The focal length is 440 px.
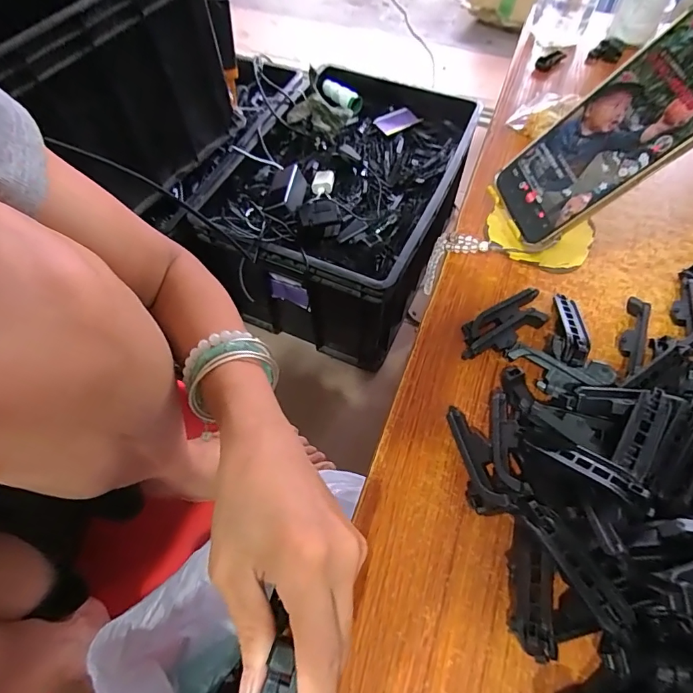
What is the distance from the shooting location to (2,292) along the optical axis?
0.160 meters

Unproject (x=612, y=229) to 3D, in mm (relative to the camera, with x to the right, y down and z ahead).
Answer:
(248, -109, 413)

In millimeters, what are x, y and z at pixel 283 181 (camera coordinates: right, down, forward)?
(-131, -344, 921)

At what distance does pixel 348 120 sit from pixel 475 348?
868 mm

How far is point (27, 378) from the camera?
0.540 feet

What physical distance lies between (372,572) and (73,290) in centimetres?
21.7

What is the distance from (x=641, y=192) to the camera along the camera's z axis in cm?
43.2

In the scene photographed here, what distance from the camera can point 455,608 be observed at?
253 millimetres

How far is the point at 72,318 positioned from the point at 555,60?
0.617m

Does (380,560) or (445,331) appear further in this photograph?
(445,331)

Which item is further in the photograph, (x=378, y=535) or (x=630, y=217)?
(x=630, y=217)

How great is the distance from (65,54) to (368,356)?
2.340ft

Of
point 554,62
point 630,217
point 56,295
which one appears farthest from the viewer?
point 554,62

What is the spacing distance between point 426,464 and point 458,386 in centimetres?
6.6

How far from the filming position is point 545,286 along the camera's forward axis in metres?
0.375

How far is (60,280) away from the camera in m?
0.174

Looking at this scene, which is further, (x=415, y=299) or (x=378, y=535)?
(x=415, y=299)

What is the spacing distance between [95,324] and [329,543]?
135 mm

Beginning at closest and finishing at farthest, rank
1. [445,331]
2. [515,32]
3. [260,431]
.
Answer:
[260,431]
[445,331]
[515,32]

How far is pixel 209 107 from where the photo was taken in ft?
2.750

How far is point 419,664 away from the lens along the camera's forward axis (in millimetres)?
240

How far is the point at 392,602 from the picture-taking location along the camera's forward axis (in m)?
0.255

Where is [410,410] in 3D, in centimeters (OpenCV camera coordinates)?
(4.5, 4.6, 31.6)
